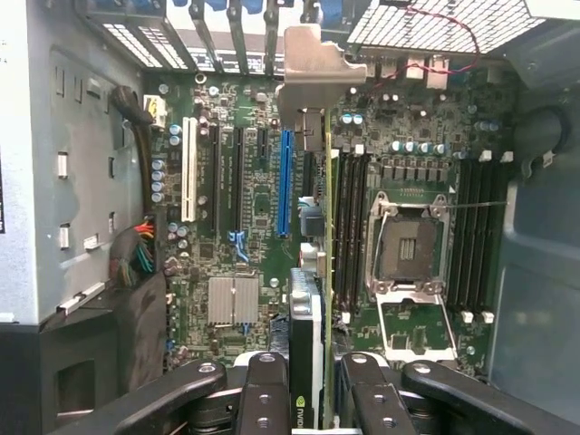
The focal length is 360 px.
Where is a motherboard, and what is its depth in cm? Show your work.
Pixel: (423, 151)
Edges: (168, 228), (501, 220)
Apparent size = √((501 - 168)² + (228 - 220)²) = 333 px
Real size ≈ 30.4 cm
Distance = focal length · real size / apparent size = 360 · 30.4 / 333 = 32.9 cm
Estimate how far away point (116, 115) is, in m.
0.252
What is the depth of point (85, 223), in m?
0.215
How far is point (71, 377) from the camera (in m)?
0.186
